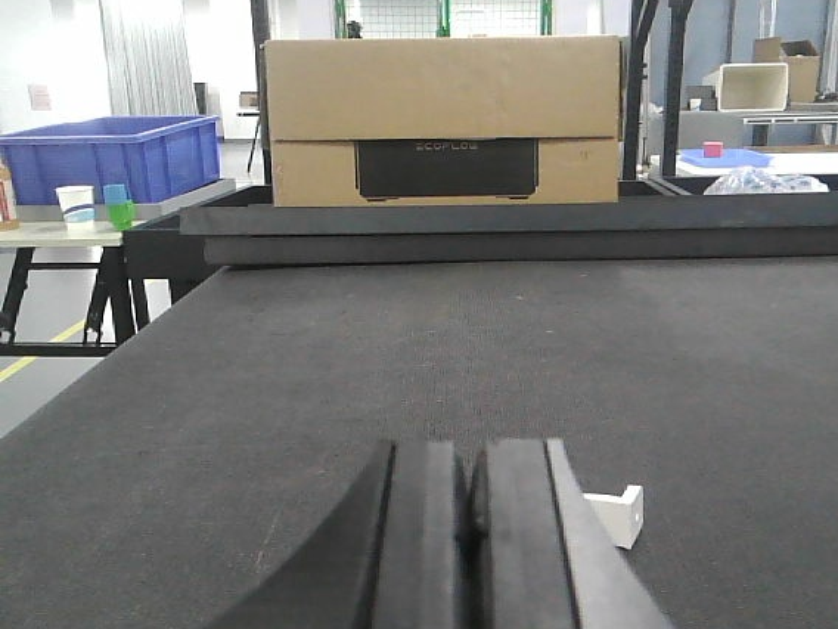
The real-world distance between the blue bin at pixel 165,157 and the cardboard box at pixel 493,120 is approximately 3.0 ft.
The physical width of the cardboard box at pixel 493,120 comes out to 0.7 ft.
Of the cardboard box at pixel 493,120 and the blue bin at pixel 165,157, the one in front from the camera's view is the cardboard box.
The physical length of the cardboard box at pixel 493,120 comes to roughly 1.5 ft.
